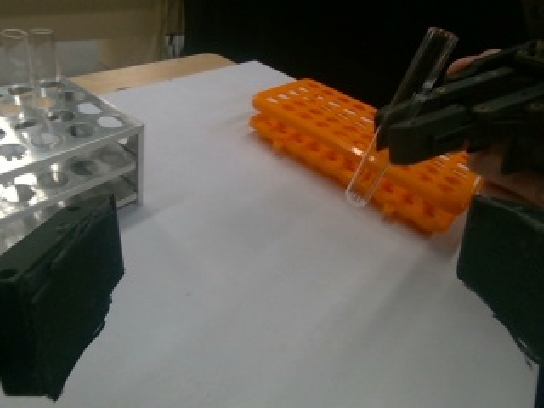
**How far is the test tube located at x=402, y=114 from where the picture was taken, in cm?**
~20.0 cm

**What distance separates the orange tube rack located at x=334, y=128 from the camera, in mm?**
~389 mm

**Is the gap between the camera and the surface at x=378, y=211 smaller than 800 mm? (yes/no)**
Yes

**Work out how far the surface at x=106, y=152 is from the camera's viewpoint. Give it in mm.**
~261 mm

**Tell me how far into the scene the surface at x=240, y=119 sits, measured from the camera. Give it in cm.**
~46.6 cm

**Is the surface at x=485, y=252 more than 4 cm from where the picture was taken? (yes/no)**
Yes

